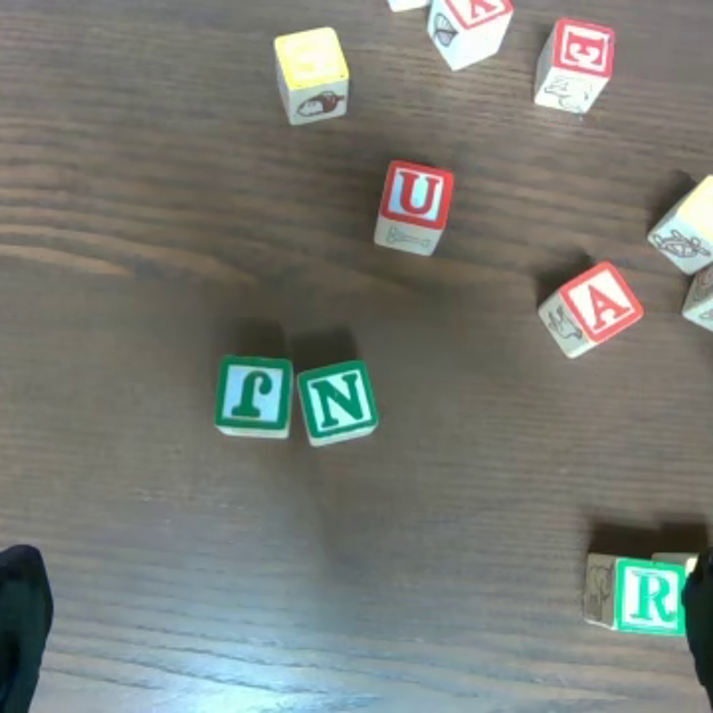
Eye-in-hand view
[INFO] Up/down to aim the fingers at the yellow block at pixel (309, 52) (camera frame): up
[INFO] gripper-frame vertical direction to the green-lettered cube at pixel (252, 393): down
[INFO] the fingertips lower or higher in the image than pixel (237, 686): higher
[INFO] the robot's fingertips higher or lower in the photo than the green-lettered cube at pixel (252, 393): lower
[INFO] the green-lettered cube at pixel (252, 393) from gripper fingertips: 18 centimeters
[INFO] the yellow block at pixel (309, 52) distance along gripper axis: 27 centimeters
